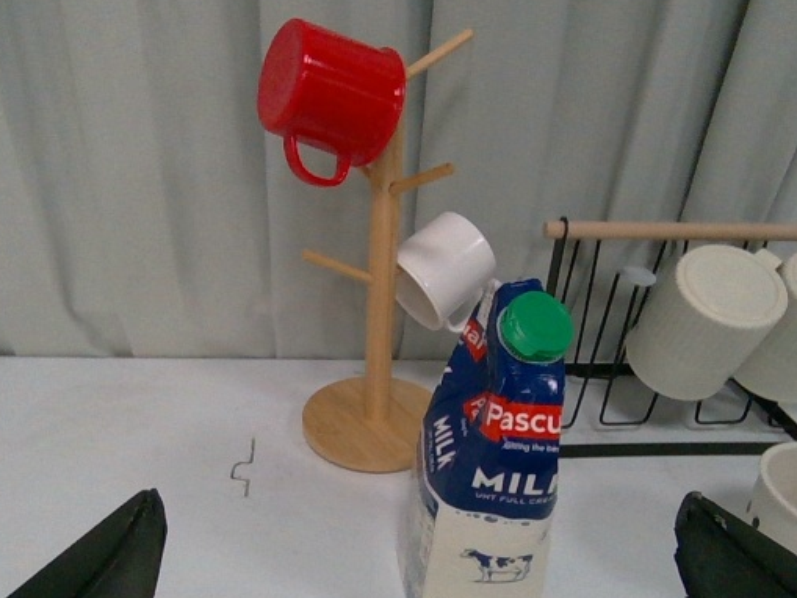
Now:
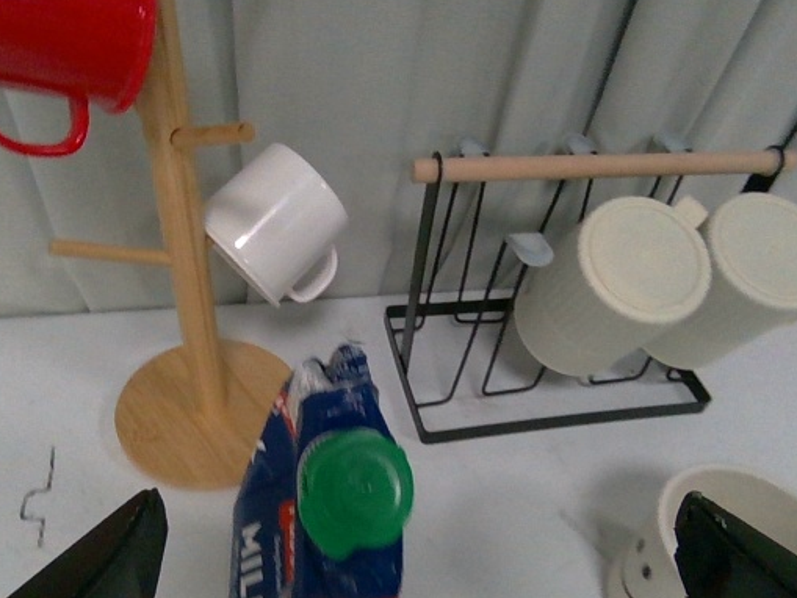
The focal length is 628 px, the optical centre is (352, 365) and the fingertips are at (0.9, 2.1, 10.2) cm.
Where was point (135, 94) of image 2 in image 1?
[380, 150]
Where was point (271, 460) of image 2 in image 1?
[455, 378]
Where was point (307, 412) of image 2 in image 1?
[501, 295]
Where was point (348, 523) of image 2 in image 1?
[538, 335]
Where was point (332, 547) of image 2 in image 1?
[527, 349]
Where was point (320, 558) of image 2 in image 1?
[513, 365]
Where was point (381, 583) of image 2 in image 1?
[551, 392]
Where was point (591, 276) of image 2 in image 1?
[688, 295]
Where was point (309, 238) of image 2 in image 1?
[469, 274]
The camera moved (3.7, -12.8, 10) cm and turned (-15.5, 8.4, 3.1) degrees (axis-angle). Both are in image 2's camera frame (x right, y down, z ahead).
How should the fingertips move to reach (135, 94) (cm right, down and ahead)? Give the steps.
Match in image 1: (380, 150)
Lens distortion: small
With the camera's turn undone = (380, 150) rotated by (15.5, -8.4, -3.1) degrees = (266, -66)
Parallax in y = -66 - 94 = -160 px
Pixels from centre = -66 - 365 = -431 px
Depth = (focal length × move down - pixels from centre × move ahead) / parallax = (628 × (-12.8) - (-431) × 10) / (-160) = (-8038.4 - (-4310)) / (-160) = -3728.4 / (-160) = 23.3 cm
Right of the camera = (x - centre x) × depth / focal length = (135 - 352) × 23.3 / 628 = -8.1 cm
Down from the camera = (y - centre y) × depth / focal length = (94 - 365) × 23.3 / 628 = -10.1 cm
Offset = (right, down, depth) - fingertips = (-8.1, -10.1, 23.3) - (0.9, 2.1, 10.2) = (-9.0, -12.2, 13.1) cm
Between the fingers? no
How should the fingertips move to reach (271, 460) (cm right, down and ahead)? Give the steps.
Match in image 1: (455, 378)
Lens distortion: small
With the camera's turn undone = (455, 378) rotated by (15.5, -8.4, -3.1) degrees = (359, 202)
Parallax in y = 202 - 460 = -258 px
Pixels from centre = 202 - 365 = -163 px
Depth = (focal length × move down - pixels from centre × move ahead) / parallax = (628 × (-12.8) - (-163) × 10) / (-258) = (-8038.4 - (-1630)) / (-258) = -6408.4 / (-258) = 24.8 cm
Right of the camera = (x - centre x) × depth / focal length = (271 - 352) × 24.8 / 628 = -3.2 cm
Down from the camera = (y - centre y) × depth / focal length = (460 - 365) × 24.8 / 628 = 3.8 cm
Offset = (right, down, depth) - fingertips = (-3.2, 3.8, 24.8) - (0.9, 2.1, 10.2) = (-4.1, 1.7, 14.6) cm
Between the fingers? no
